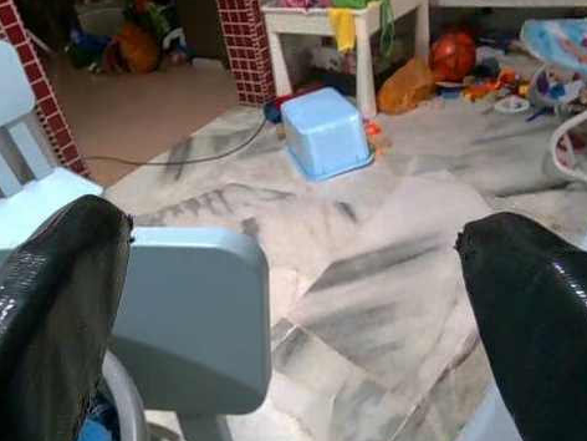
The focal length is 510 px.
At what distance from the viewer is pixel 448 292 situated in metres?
1.193

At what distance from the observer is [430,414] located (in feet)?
3.175

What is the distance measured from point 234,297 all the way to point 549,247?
332 mm

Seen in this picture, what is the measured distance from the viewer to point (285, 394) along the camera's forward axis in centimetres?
103.7

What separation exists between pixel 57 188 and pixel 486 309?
1.348 m

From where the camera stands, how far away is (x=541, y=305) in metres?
0.080

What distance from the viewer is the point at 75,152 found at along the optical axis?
146.6 cm

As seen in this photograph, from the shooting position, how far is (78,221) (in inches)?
3.13

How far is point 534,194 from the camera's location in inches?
56.05

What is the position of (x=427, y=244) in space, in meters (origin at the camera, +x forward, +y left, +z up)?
(1.329, -0.340, -0.062)

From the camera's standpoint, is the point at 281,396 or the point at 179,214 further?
the point at 179,214

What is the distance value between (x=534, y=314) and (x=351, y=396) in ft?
3.266

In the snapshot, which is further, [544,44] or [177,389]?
[544,44]

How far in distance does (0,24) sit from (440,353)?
4.337 feet

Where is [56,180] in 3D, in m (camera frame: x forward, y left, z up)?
(1.312, 0.638, 0.108)

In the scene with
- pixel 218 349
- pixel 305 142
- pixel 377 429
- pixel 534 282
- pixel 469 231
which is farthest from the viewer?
pixel 305 142

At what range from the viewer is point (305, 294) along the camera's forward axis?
1245mm

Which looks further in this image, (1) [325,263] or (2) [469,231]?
(1) [325,263]

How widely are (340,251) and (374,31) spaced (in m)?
0.884

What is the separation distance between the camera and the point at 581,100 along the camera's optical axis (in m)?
1.683

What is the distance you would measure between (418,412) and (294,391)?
0.242 m

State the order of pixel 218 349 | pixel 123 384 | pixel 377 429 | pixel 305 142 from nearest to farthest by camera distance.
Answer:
pixel 123 384 → pixel 218 349 → pixel 377 429 → pixel 305 142

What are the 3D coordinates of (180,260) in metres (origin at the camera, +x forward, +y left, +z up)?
(0.389, 0.088, -0.032)
